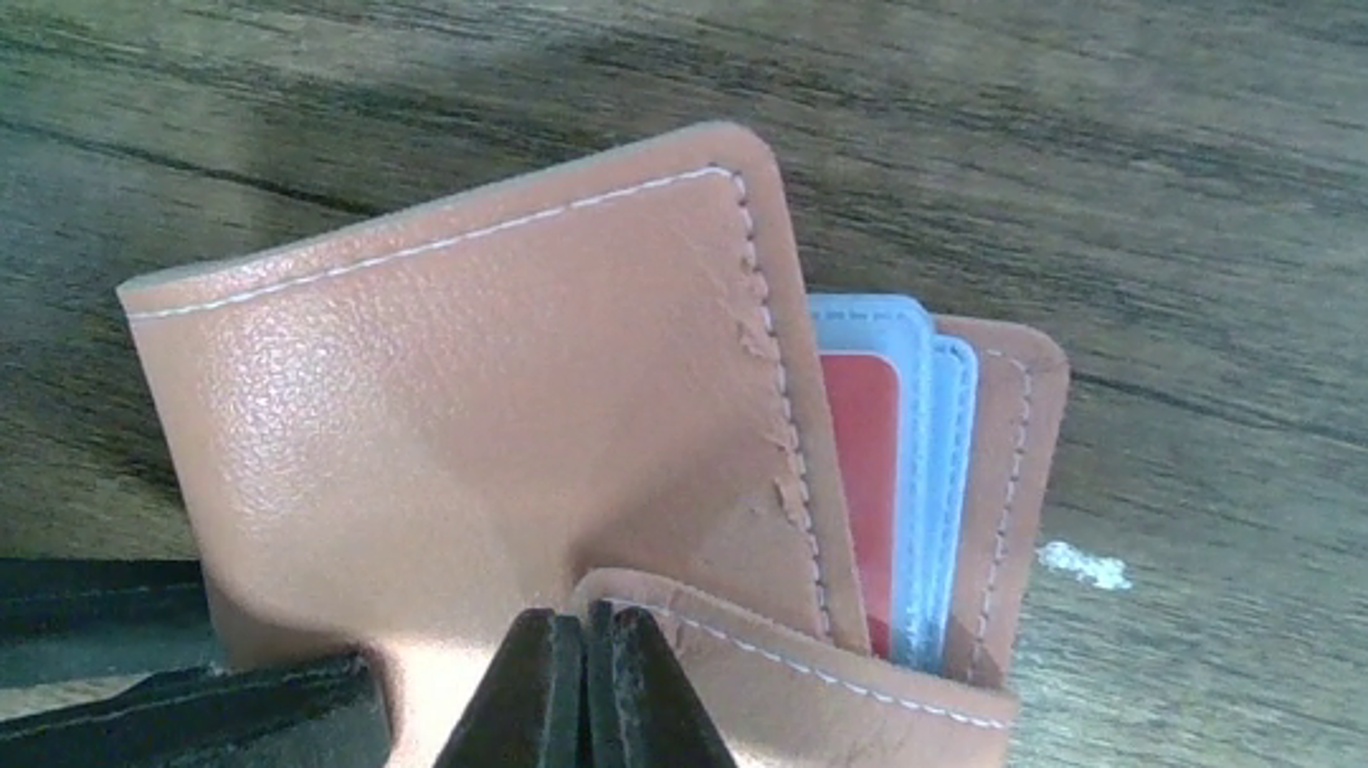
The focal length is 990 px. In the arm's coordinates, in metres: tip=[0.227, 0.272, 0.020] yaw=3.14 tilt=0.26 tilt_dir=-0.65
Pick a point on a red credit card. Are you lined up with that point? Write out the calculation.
Red credit card: at (862, 384)
Where the gripper would land: (617, 572)
Error right in the image ≈ 0.025 m
Error up in the image ≈ 0.029 m
Image right, in the arm's axes = (cos(yaw), sin(yaw)) = (cos(3.14), sin(3.14)) = (-1.000, 0.002)
Image up, in the arm's axes = (-sin(yaw), cos(yaw)) = (-0.002, -1.000)
Move = error right × image right + error up × image up = 0.025 × (-1.000, 0.002) + 0.029 × (-0.002, -1.000) = (-0.025, -0.029) m
Target = tip + move = (0.227, 0.272) + (-0.025, -0.029) = (0.202, 0.243) m
Distance to move = √((-0.025)² + (-0.029)²) = 0.038 m
Lined up (within 0.02 m)? 0.038 ≥ 0.02, so no
